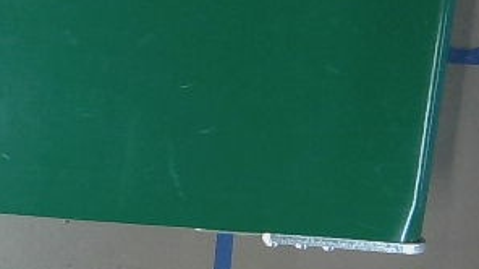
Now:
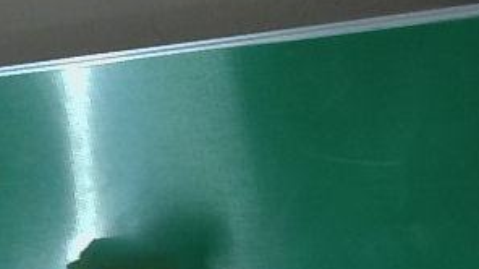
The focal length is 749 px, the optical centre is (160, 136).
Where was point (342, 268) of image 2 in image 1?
[48, 46]
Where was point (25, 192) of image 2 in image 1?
out of view
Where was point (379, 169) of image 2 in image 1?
out of view
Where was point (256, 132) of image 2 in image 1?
out of view
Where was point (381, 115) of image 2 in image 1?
out of view
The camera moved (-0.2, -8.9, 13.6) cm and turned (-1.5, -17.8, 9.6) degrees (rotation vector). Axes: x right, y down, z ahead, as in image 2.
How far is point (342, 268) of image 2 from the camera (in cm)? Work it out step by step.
In image 1: (48, 46)
Lens distortion: small
Without the rotation = (48, 46) rotated by (1.5, 17.8, -9.6) degrees = (266, 26)
Disparity in y = 26 - 268 = -242 px
Pixels from centre = 26 - 136 = -110 px
Depth = (focal length * move down - pixels from centre * move ahead) / disparity = (749 * (-8.9) - (-110) * 13.6) / (-242) = (-6666.1 - (-1496)) / (-242) = -5170.1 / (-242) = 21.4 cm
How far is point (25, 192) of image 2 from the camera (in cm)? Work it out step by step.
In image 1: out of view, so can't triangulate
Depth by eye: about 23.4 cm
